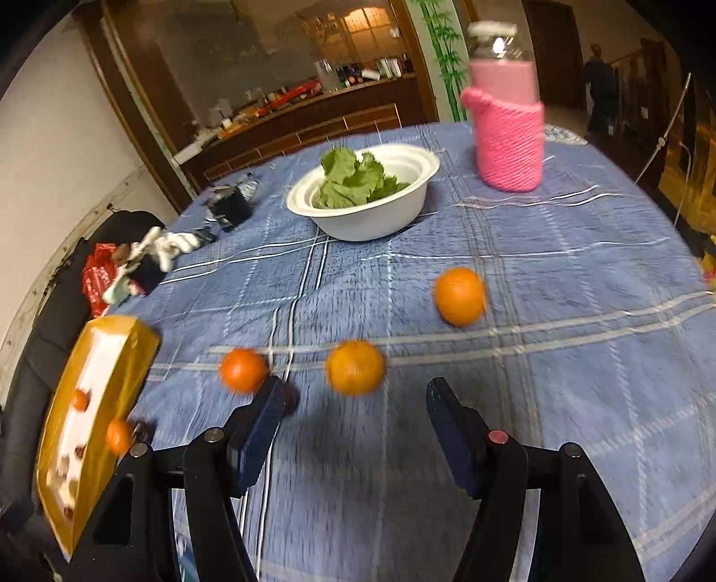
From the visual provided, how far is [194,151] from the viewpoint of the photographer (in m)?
0.973

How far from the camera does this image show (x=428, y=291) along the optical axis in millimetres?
192

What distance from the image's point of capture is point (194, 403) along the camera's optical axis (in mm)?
189

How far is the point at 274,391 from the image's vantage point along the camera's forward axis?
3.83 inches

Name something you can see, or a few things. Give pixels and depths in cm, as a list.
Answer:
- oranges [355, 366]: 14.6 cm

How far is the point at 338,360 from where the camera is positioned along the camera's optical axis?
5.95 inches

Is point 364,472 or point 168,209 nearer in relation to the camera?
point 364,472

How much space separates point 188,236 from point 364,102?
2.777 feet

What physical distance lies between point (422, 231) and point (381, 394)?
0.139 meters

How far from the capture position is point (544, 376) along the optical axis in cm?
12.8

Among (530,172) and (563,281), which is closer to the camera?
(563,281)

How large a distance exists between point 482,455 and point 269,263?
261mm

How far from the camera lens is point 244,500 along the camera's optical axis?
132 mm

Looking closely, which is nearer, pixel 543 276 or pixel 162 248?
pixel 543 276

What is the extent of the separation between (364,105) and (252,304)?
952 millimetres

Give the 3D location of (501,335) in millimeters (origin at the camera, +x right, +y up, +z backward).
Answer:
(93, -17, -154)

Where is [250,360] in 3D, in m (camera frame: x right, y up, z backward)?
(-0.070, -0.034, -0.174)

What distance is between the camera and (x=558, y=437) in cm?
10.4
